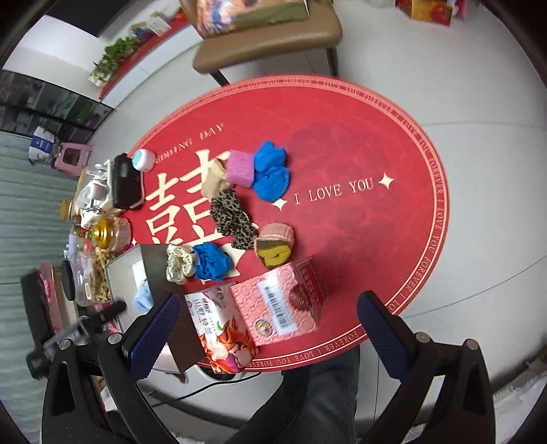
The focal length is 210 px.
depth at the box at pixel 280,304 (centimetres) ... 20.5
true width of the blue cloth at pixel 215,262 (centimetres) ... 6.1
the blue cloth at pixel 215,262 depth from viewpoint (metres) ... 0.360
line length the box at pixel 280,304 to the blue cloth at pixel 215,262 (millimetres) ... 187
